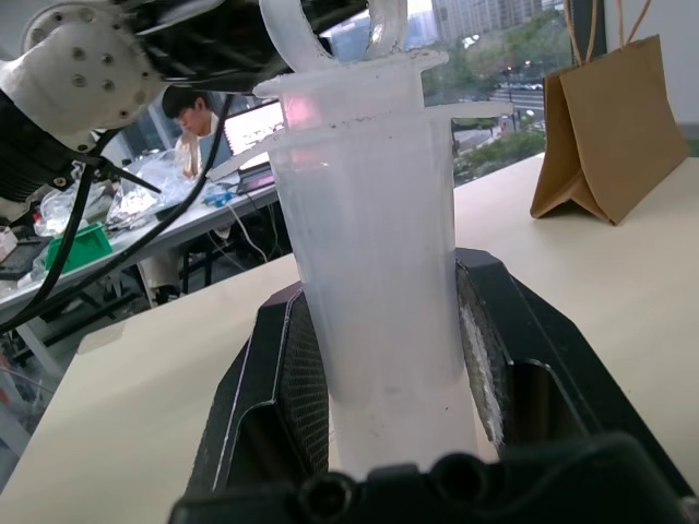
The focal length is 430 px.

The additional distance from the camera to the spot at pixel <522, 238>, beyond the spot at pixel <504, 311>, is 37 centimeters.
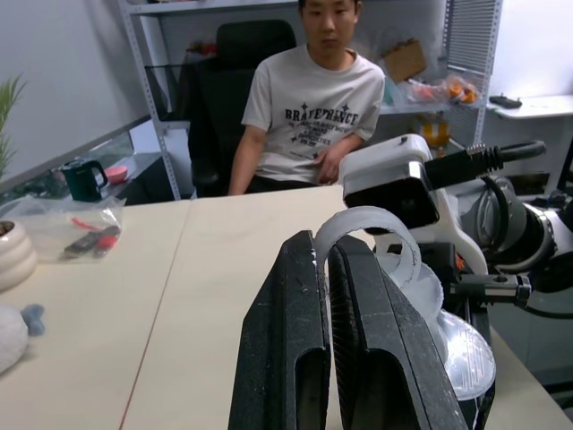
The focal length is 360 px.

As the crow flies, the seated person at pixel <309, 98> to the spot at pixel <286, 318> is 110 centimeters.
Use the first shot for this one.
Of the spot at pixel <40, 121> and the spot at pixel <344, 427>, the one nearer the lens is the spot at pixel <344, 427>.
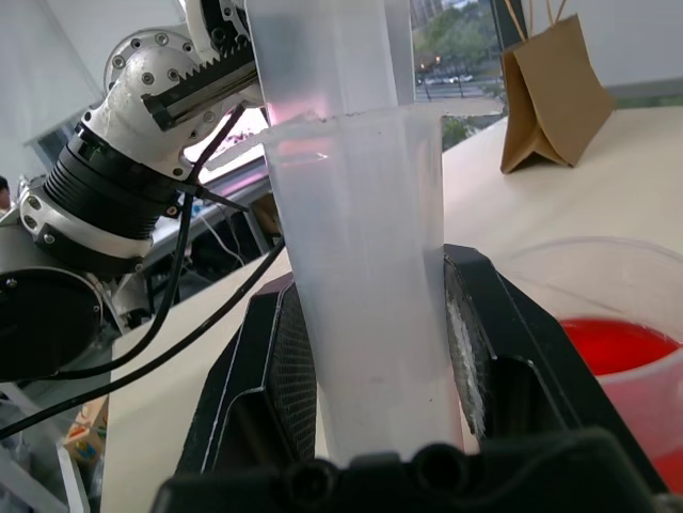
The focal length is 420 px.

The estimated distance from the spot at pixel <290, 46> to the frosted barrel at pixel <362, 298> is 5 centimeters.
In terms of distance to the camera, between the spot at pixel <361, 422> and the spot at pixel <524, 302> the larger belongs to the spot at pixel <361, 422>.
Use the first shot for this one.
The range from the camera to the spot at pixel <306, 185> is 8 centimeters.
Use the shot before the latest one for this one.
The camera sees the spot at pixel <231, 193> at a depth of 112 centimeters.
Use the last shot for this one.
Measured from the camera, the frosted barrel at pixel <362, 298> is 8 centimeters away.
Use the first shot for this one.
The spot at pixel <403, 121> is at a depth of 7 centimeters.
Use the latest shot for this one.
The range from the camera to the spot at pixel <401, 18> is 8 centimeters.
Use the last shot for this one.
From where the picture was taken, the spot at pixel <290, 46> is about 8 centimeters away.
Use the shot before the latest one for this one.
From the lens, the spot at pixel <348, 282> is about 7 centimeters away.
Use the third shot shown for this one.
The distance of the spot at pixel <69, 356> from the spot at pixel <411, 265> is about 23 centimeters.
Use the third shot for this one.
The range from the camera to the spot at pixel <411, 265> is 8 centimeters.
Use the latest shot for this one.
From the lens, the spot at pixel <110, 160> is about 21 centimeters away.
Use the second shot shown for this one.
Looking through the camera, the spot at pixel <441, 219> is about 20 centimeters away.
